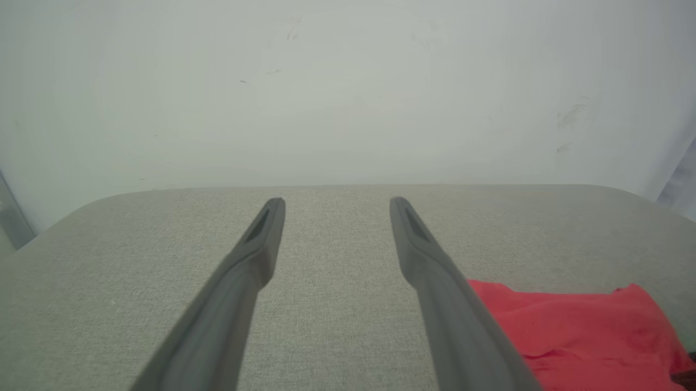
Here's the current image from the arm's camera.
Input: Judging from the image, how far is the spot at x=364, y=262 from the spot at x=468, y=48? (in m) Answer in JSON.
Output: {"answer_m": 0.546}
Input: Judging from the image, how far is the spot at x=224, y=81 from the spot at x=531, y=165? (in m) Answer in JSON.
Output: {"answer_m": 0.828}
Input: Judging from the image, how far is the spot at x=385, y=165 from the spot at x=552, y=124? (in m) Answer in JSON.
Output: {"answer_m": 0.463}
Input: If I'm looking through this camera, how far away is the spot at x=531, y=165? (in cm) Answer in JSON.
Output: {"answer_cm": 75.9}
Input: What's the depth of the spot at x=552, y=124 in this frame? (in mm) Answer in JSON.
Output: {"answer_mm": 703}
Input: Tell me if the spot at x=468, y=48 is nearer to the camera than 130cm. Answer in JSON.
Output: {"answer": true}
